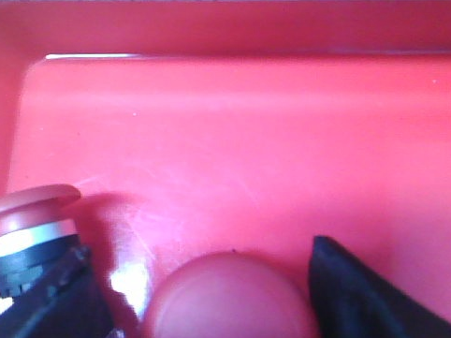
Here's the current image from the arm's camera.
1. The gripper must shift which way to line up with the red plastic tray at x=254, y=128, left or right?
right
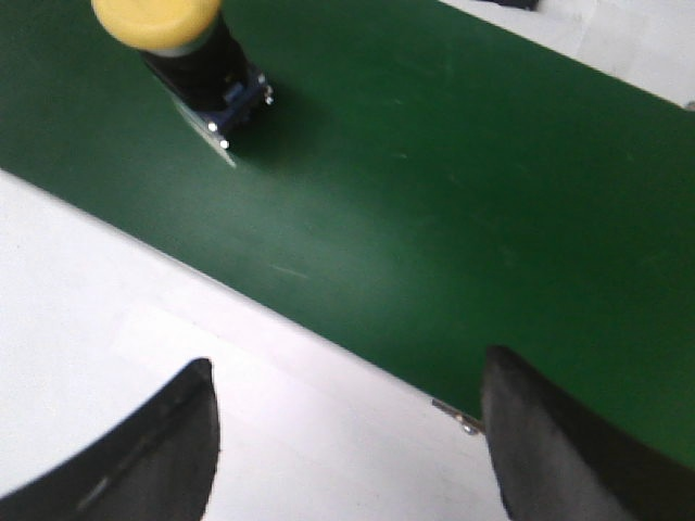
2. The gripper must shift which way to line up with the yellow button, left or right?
left
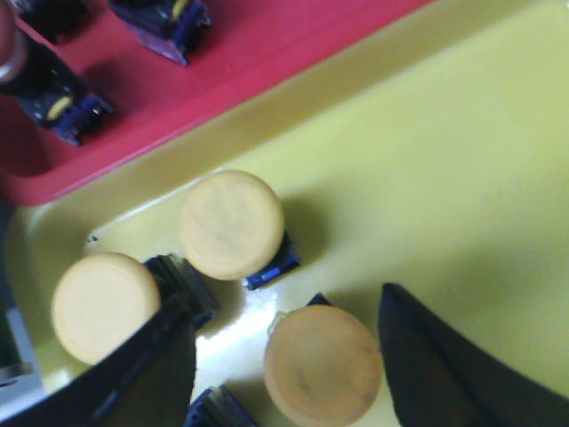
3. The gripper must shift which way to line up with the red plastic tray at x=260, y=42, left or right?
left
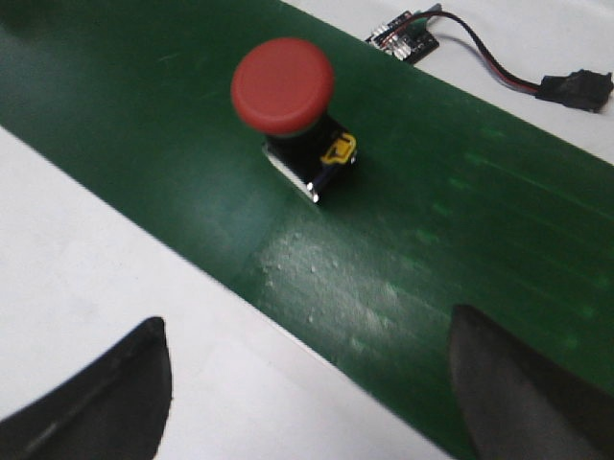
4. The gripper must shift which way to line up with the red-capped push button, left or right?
left
